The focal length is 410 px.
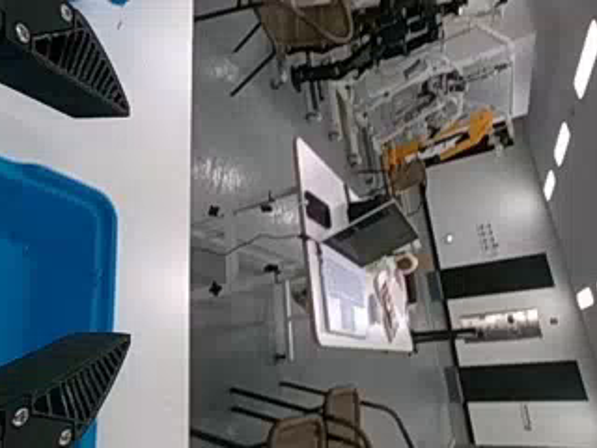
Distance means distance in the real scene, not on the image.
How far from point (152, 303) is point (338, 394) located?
150.1 cm

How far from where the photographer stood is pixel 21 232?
315 millimetres

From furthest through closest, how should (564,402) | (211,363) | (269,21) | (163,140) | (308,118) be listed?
(564,402)
(308,118)
(269,21)
(211,363)
(163,140)

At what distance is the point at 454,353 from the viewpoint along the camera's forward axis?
908.9 cm

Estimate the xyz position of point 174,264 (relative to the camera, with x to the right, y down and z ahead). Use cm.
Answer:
(-15.6, 5.0, 50.1)

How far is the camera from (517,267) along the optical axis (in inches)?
347.20

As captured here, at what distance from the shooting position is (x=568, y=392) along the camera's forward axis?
800.9cm

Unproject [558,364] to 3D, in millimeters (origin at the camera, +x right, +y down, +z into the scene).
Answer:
(5091, 2767, 8209)

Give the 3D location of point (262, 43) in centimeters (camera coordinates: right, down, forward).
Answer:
(-27.1, -132.4, 294.9)

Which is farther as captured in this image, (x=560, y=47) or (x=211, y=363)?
(x=560, y=47)

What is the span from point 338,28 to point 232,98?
723mm

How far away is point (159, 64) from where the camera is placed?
0.553 m

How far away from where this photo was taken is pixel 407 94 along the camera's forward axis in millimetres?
5121

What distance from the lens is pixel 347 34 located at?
6.757ft

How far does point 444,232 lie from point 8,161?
31.593 ft

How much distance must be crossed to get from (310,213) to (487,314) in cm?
900.9

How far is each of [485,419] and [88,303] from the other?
391.62 inches

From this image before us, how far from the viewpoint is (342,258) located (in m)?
1.266

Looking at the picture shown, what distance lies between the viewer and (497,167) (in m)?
8.817

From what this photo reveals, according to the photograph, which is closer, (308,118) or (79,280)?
(79,280)

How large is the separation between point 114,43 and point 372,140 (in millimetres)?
5402

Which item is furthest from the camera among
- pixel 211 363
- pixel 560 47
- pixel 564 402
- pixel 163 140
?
pixel 564 402

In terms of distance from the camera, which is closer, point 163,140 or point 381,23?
point 163,140
